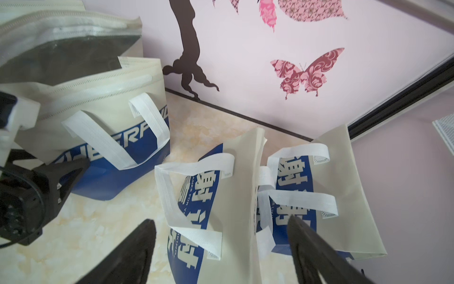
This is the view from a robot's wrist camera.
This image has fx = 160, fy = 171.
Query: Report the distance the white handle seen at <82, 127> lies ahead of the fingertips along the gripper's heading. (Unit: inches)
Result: 4.7in
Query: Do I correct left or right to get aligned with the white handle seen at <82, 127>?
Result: left
